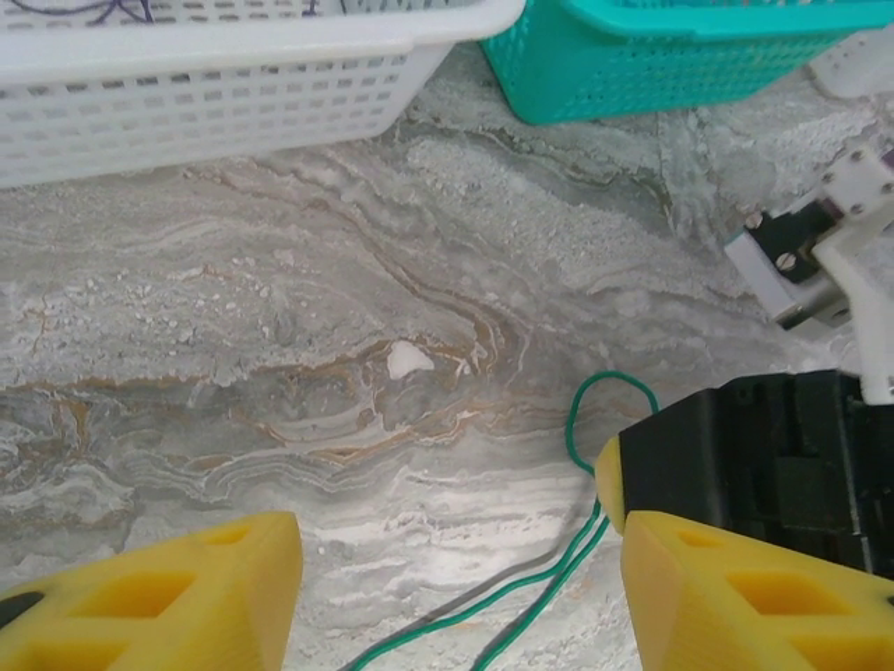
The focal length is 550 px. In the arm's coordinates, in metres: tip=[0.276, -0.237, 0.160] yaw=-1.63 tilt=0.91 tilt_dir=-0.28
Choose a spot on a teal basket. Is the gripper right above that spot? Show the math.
Teal basket: at (579, 59)
Where the gripper would land: (364, 567)
Offset right in the image ~ 0.076 m
Offset up in the image ~ 0.220 m
Image right, in the arm's axes = (cos(yaw), sin(yaw)) = (cos(-1.63), sin(-1.63)) = (-0.059, -0.998)
Image up, in the arm's axes = (-sin(yaw), cos(yaw)) = (0.998, -0.059)
Move = offset right * image right + offset up * image up = 0.076 * (-0.059, -0.998) + 0.220 * (0.998, -0.059) = (0.215, -0.089) m
New position = tip + move = (0.276, -0.237) + (0.215, -0.089) = (0.491, -0.326) m
Distance to move = sqrt(0.215**2 + (-0.089)**2) = 0.233 m
Lined up (within 0.02 m)? 0.233 >= 0.02, so no
